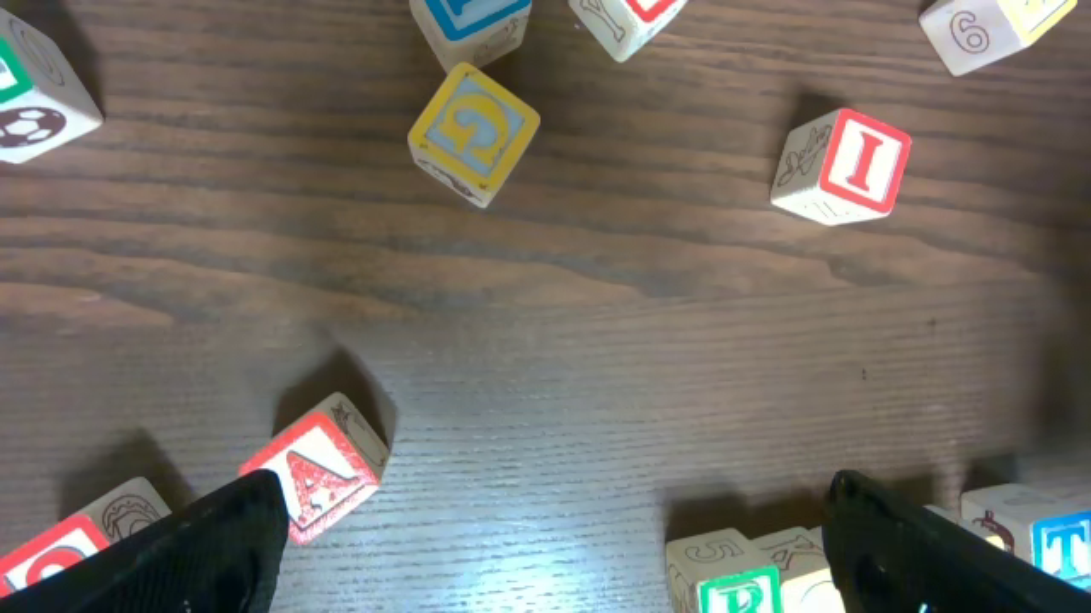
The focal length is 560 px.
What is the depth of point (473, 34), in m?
0.166
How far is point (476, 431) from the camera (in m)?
0.200
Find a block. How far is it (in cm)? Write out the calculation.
Pixel: (474, 128)
Edge pixels: (428, 104), (515, 164)
Span in pixels = sqrt((515 - 428)^2 + (164 - 104)^2) = 106 px
True span: about 3.1 cm
Distance from the camera = focal length * true span / span in pixels = 560 * 3.1 / 106 = 16.4 cm
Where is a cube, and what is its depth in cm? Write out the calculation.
Pixel: (846, 152)
Edge pixels: (785, 149), (898, 187)
Span in pixels = sqrt((898 - 785)^2 + (187 - 149)^2) = 119 px
True span: about 4.1 cm
Distance from the camera = focal length * true span / span in pixels = 560 * 4.1 / 119 = 19.3 cm
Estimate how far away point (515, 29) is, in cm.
18.0
